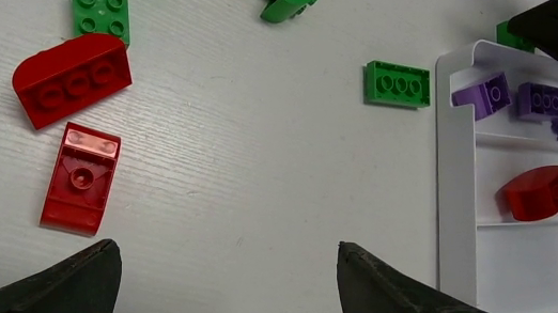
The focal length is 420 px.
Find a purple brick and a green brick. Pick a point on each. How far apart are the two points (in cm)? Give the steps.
Purple brick: at (491, 95), depth ≈ 38.4 cm
Green brick: at (391, 84), depth ≈ 34.9 cm
Offset in the image plane ≈ 10.5 cm
Depth offset = 38.4 - 34.9 = 3.5 cm
Distance = sqrt(offset in the image plane^2 + depth offset^2) = sqrt(10.5^2 + 3.5^2) = 11.1 cm
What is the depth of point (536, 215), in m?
0.39
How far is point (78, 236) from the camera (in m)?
0.26
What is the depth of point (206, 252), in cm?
29.0
